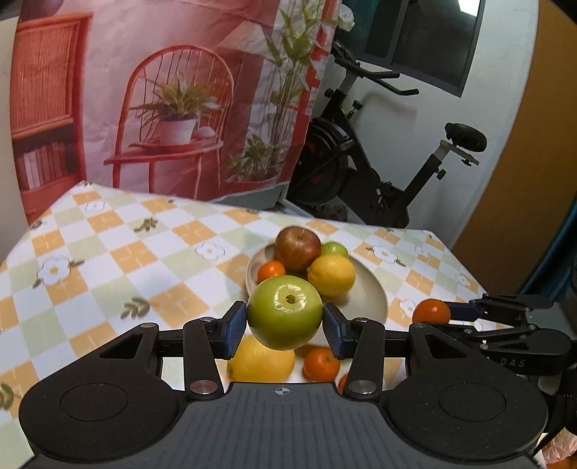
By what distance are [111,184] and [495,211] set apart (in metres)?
1.241

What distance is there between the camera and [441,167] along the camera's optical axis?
4.134 feet

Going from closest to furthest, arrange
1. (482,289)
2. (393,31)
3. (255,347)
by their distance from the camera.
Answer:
(255,347) → (482,289) → (393,31)

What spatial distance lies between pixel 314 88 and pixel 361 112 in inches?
17.21

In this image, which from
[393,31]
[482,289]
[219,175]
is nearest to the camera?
[482,289]

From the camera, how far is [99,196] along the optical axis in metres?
0.436

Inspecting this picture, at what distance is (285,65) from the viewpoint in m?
0.943

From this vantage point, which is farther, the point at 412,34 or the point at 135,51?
the point at 412,34

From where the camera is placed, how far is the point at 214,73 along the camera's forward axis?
2.440ft

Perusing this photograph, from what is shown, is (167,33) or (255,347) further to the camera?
(167,33)

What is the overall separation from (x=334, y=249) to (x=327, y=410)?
1.129 feet

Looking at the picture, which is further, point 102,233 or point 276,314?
point 102,233

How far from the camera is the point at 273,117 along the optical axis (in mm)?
1078

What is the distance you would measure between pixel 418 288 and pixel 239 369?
0.360 meters

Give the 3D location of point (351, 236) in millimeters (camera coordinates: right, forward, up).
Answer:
(138, 531, 15)

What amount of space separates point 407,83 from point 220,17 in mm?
1078

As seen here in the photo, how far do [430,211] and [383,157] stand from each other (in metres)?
0.415

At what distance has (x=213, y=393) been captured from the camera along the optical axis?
59mm

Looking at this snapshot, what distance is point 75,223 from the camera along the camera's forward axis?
0.354 meters

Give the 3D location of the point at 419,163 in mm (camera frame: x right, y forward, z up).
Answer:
(754, 1308, 445)

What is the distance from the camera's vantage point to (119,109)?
1.915ft

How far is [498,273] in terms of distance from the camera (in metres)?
0.726

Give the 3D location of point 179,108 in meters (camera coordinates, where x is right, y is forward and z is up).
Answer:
(-0.326, 0.735, 0.429)
